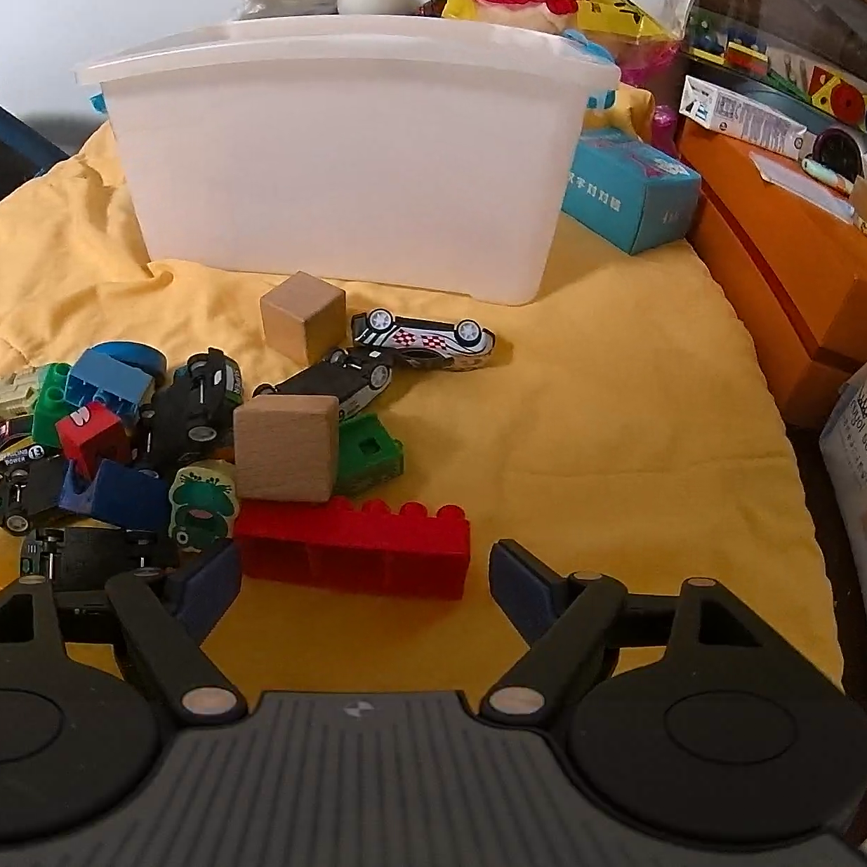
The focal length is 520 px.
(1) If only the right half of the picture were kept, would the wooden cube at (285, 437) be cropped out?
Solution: yes
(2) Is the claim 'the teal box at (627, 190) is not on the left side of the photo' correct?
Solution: yes
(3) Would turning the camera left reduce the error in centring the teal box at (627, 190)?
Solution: no
